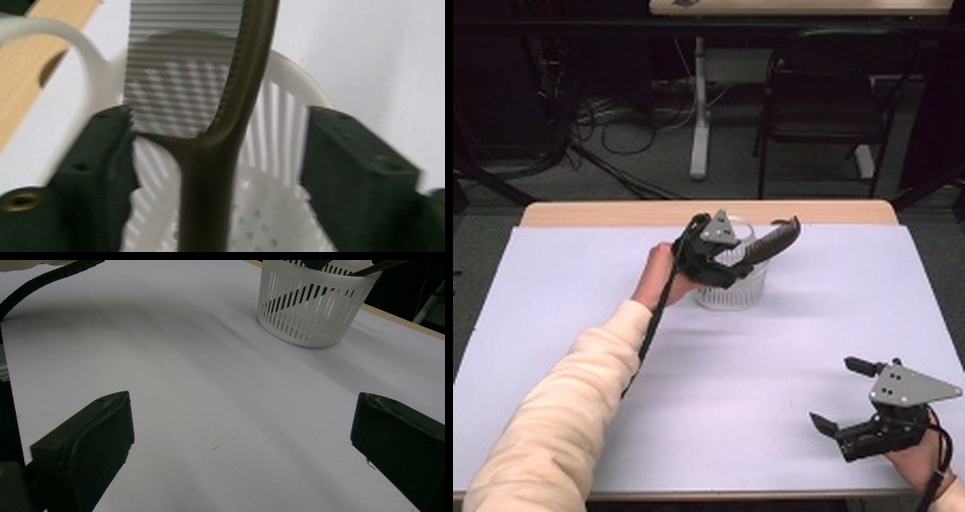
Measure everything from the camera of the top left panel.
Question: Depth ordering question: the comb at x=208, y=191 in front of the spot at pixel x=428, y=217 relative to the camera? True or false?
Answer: False

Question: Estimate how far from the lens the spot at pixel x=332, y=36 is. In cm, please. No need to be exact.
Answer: Around 26 centimeters

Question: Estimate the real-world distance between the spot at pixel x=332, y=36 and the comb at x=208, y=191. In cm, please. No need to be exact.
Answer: Around 19 centimeters

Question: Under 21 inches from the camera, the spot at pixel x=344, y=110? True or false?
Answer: True

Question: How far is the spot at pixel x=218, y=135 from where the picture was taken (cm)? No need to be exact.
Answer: Around 10 centimeters

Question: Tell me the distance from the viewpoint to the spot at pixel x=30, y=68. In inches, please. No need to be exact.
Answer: Around 12 inches

